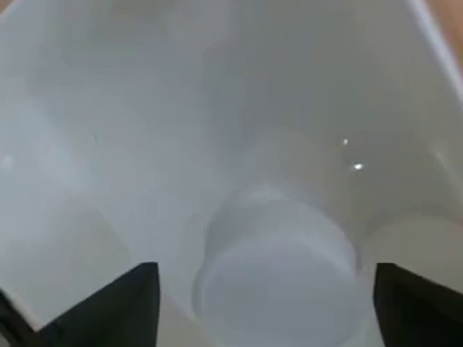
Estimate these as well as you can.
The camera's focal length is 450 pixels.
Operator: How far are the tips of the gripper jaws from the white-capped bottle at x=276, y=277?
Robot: 1.6 cm.
